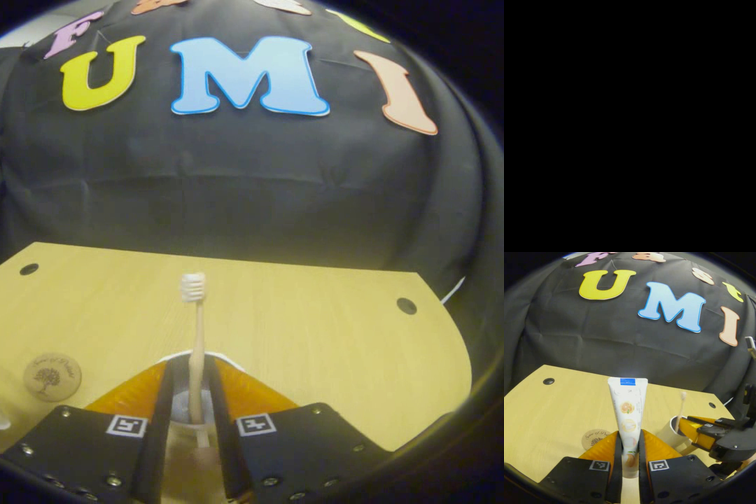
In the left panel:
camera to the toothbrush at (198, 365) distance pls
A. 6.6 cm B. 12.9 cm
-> B
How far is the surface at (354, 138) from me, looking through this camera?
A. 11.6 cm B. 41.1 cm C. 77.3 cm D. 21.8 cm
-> B
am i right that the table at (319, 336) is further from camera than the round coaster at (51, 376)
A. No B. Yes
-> B
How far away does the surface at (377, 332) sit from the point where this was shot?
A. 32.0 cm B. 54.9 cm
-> A
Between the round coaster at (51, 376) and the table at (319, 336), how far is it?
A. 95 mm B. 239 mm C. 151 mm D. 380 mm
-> D
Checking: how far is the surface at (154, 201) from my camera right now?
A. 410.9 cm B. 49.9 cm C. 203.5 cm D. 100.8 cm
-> B
